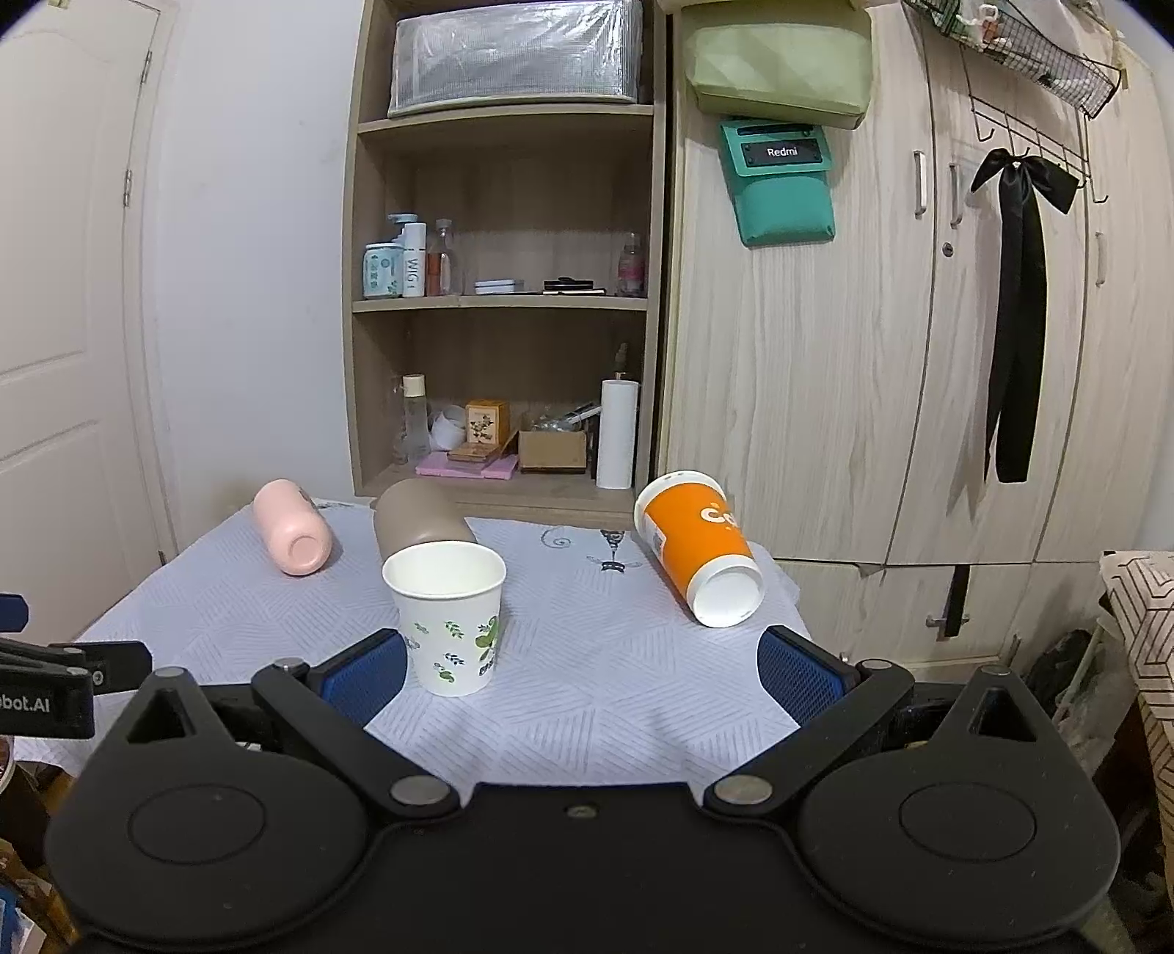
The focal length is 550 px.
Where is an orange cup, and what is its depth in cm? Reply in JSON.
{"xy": [696, 547], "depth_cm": 41.5}
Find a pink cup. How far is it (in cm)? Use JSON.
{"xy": [292, 538], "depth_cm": 42.0}
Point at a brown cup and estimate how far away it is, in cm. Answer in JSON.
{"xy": [418, 518], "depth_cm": 40.6}
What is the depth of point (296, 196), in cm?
101.9
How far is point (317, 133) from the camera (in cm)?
96.1
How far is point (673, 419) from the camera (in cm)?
74.4
